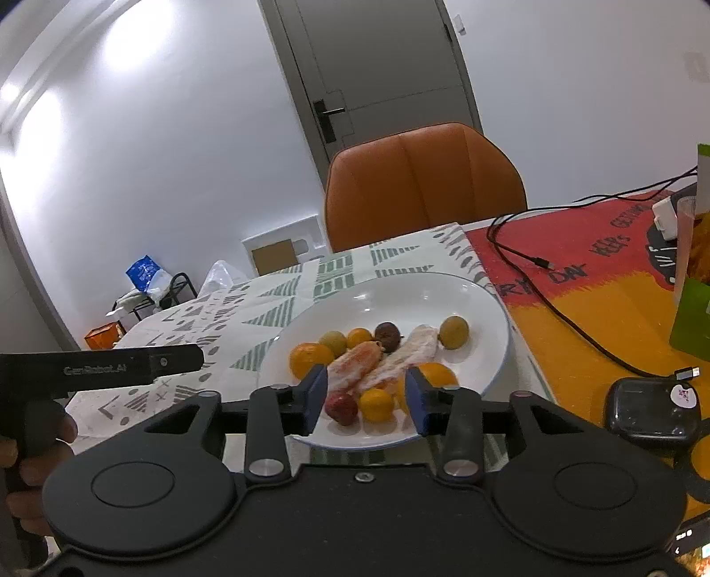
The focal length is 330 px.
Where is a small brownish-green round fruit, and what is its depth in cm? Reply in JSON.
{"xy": [455, 329], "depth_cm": 26.3}
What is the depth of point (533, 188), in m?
1.195
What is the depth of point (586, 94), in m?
0.622
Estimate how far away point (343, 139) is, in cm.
155.4
